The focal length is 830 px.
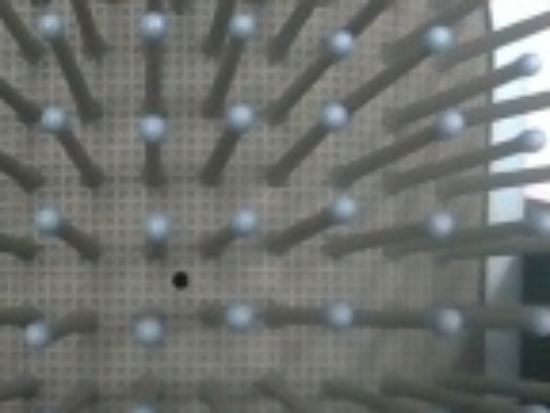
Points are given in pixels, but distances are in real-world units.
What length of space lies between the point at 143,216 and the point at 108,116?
1.2 centimetres

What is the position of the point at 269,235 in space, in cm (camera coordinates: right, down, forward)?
(-0.1, 0.3, 9.7)

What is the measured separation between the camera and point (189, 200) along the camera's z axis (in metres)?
0.096

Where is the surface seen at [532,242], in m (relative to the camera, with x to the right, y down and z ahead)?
(0.027, 0.004, 0.095)

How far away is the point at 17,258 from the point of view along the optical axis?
3.59 inches

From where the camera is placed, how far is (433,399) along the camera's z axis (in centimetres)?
9.2

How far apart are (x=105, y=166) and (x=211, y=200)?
0.013 metres

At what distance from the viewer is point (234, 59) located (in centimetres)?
9.2

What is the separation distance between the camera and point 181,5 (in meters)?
0.095

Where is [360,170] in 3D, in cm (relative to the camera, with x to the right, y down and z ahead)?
(0.9, -0.4, 9.7)

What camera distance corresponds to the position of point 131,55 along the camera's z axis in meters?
0.095

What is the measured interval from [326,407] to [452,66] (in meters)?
0.042

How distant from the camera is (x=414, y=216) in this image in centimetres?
10.0

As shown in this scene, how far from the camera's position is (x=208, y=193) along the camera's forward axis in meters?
0.096

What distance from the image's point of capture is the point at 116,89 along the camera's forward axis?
0.312ft

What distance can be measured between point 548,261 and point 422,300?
14 mm
